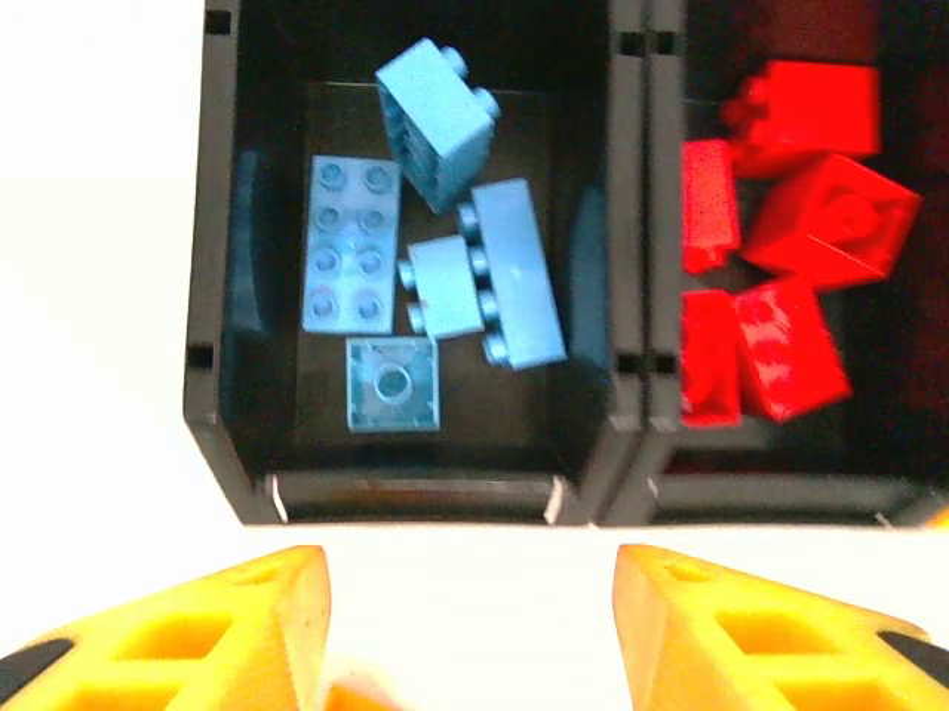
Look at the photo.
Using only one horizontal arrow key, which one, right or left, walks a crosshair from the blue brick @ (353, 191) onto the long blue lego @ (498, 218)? right
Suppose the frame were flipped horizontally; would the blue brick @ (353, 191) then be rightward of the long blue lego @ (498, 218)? yes
